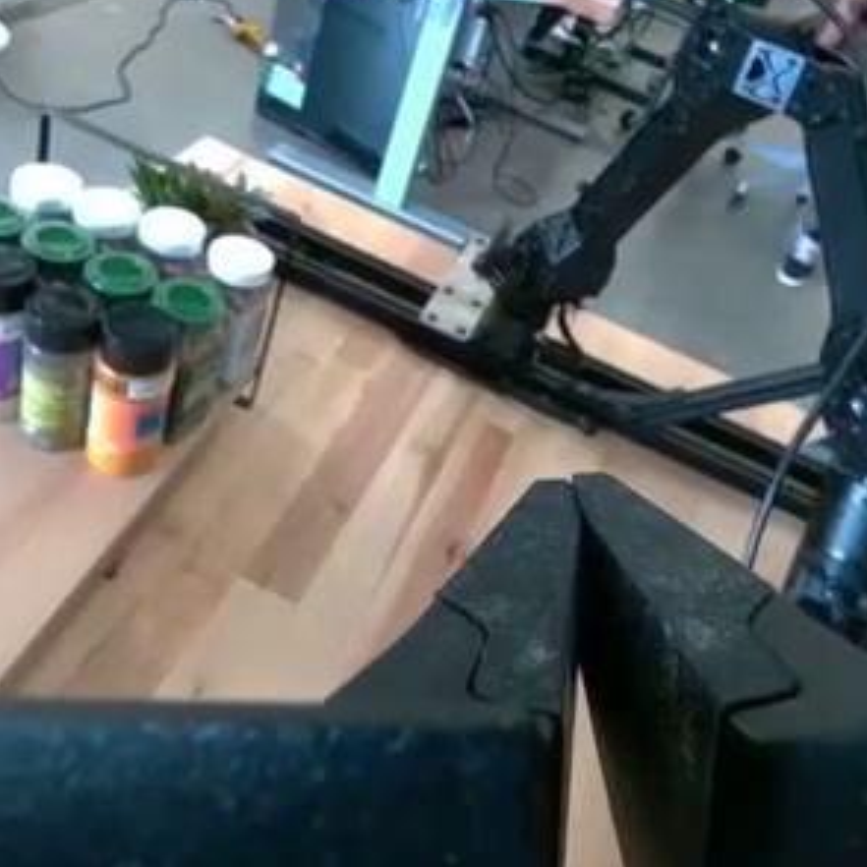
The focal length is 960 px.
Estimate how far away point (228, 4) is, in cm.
345.1
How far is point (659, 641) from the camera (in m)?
0.070
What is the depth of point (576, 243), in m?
0.805
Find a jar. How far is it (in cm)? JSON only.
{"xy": [134, 331], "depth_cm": 56.5}
